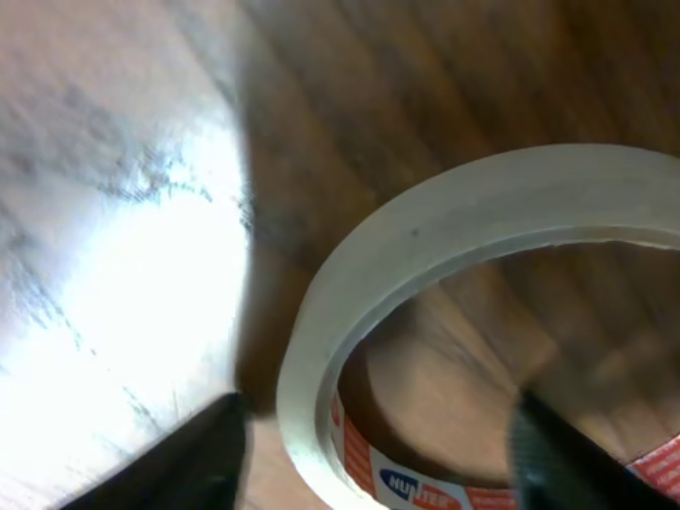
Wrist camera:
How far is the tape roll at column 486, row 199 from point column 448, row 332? 32 millimetres
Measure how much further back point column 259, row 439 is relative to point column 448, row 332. 23 millimetres
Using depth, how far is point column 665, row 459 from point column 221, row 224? 101 millimetres
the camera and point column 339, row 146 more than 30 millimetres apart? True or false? True
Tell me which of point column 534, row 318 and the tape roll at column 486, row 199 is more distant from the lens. Point column 534, row 318
